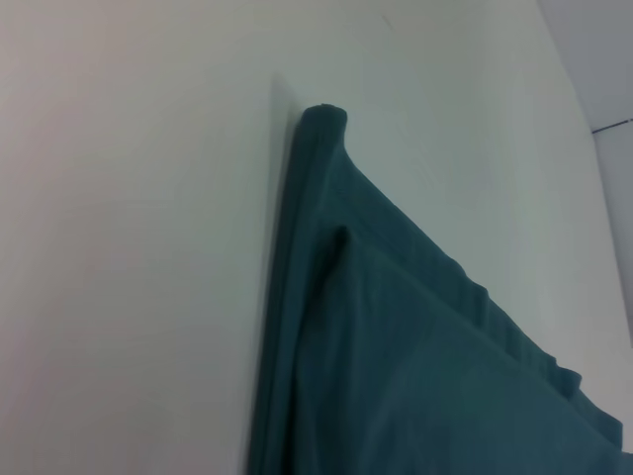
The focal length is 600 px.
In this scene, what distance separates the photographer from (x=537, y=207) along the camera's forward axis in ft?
1.969

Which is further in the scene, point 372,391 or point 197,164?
point 372,391

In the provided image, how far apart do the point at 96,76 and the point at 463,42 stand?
16.42 inches

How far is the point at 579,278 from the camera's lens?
0.685 m

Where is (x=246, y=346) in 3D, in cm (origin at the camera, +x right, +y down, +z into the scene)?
(-2.0, 3.3, 18.9)

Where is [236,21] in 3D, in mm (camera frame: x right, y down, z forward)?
(-28, -83, 229)

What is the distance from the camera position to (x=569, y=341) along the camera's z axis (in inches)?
22.26

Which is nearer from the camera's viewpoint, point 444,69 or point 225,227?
point 225,227

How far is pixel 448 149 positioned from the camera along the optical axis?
1.336 ft

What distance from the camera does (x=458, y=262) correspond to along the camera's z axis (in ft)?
1.201

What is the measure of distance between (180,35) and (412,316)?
0.151 metres

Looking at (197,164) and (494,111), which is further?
(494,111)

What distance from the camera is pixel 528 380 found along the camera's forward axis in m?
0.388

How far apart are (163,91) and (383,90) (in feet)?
0.583

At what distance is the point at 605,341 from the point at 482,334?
0.469 meters

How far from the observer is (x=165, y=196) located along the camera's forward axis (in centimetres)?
17.4

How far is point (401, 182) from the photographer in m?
0.324

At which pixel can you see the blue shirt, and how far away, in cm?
(396, 357), 24.2 cm
